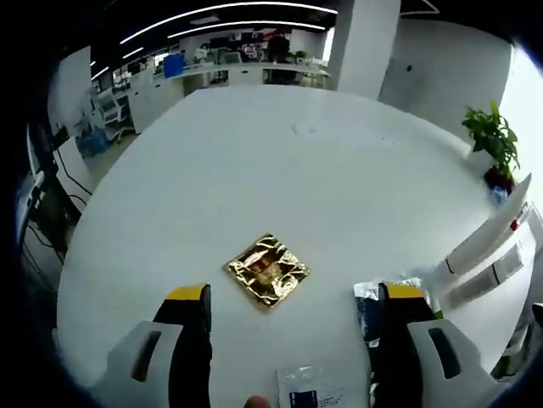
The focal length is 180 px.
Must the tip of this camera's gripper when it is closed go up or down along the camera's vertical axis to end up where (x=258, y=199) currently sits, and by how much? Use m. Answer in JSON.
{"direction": "up", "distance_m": 0.063}

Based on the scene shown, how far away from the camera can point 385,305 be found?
74 mm

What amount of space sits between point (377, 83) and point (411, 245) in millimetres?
2855

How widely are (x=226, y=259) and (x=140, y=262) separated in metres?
0.11

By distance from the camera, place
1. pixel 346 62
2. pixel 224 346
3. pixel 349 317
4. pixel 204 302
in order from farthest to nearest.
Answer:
pixel 346 62
pixel 349 317
pixel 224 346
pixel 204 302

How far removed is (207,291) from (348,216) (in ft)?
0.62

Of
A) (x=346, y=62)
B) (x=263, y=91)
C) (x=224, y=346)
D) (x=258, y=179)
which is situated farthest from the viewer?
(x=346, y=62)

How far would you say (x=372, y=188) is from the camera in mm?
270

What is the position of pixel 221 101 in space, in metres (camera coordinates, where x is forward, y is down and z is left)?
(0.514, -0.374, 0.239)

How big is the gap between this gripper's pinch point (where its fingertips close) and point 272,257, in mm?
56

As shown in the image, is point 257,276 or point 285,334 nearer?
point 285,334

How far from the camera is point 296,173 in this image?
271mm

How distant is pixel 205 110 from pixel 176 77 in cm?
212.4

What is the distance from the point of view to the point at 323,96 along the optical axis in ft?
2.15

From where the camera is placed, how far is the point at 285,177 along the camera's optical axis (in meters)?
0.26

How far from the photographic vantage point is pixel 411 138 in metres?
0.49

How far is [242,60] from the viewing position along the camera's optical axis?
7.326 ft

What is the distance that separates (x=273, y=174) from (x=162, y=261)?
19.3 centimetres

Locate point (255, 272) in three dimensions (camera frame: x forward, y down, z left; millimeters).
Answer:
(166, 62, 33)

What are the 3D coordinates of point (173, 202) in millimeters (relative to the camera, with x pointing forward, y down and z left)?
(211, -9, 160)

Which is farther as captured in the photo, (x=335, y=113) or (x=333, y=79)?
(x=333, y=79)

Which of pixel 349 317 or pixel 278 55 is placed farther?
pixel 278 55

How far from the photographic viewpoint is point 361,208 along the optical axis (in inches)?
9.33

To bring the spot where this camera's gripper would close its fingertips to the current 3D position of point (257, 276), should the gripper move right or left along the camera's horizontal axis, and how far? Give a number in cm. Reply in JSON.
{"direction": "left", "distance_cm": 2.8}

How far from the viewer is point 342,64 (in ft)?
5.76

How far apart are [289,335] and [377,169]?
0.31 m

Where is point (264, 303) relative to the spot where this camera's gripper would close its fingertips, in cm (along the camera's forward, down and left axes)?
(2.2, 3.6, 2.0)
